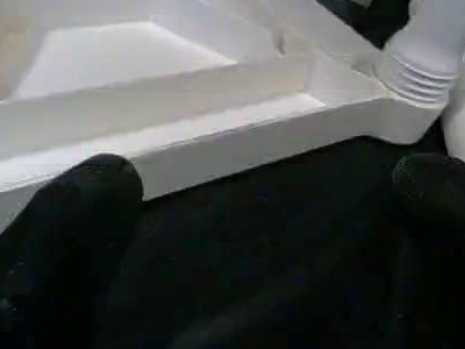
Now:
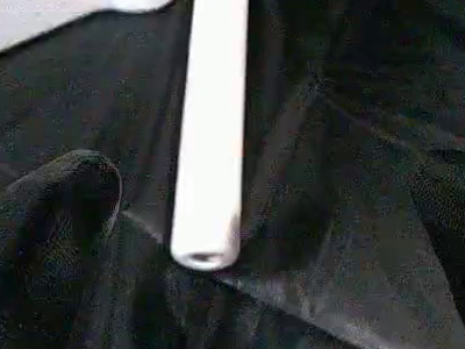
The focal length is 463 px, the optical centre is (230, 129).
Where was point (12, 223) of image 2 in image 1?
on the gripper
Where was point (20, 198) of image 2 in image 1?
on the gripper
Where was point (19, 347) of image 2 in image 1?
on the gripper
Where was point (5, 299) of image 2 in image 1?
on the gripper
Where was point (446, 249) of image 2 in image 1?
on the gripper
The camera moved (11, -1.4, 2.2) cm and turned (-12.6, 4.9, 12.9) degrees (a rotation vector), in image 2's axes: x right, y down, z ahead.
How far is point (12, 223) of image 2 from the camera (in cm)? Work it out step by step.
Match in image 1: it moves with the camera, so can't triangulate
Depth by eye ≈ 7.1 cm
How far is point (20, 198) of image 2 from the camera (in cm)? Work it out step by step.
Match in image 1: it moves with the camera, so can't triangulate
Depth by eye ≈ 7.7 cm
